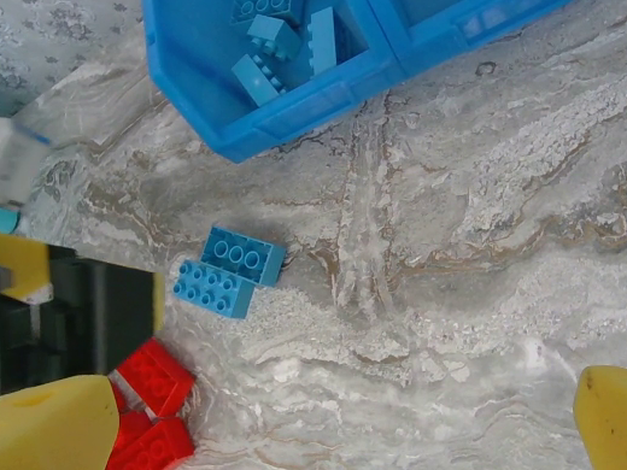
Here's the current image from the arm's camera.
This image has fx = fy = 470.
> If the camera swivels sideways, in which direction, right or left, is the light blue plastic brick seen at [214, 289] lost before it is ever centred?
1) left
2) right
2)
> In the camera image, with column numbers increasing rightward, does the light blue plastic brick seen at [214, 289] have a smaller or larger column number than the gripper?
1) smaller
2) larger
1)
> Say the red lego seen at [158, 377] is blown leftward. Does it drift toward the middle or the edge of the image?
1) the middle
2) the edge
2)
